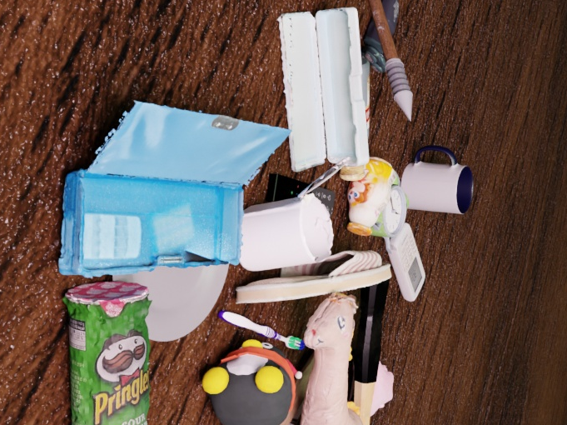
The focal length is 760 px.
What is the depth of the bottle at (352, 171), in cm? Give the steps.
Opposite edges: (370, 64), (348, 181)
Actual size ~ 16.1 cm
Apparent size = sqrt((370 - 348)**2 + (181 - 64)**2) = 119 px
Distance from the camera = focal length * actual size / apparent size = 760 * 16.1 / 119 = 102.8 cm
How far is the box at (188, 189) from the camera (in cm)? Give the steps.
Opposite edges: (60, 272), (288, 131)
Actual size ~ 25.5 cm
Apparent size = sqrt((288 - 60)**2 + (272 - 131)**2) = 268 px
Distance from the camera = focal length * actual size / apparent size = 760 * 25.5 / 268 = 72.3 cm
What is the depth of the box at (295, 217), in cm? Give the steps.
Opposite edges: (347, 158), (244, 268)
Actual size ~ 16.7 cm
Apparent size = sqrt((347 - 244)**2 + (268 - 158)**2) = 151 px
Distance from the camera = focal length * actual size / apparent size = 760 * 16.7 / 151 = 84.1 cm
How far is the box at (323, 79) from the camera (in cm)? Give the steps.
Opposite edges: (321, 9), (335, 164)
Actual size ~ 19.4 cm
Apparent size = sqrt((335 - 321)**2 + (164 - 9)**2) = 156 px
Distance from the camera = focal length * actual size / apparent size = 760 * 19.4 / 156 = 94.5 cm
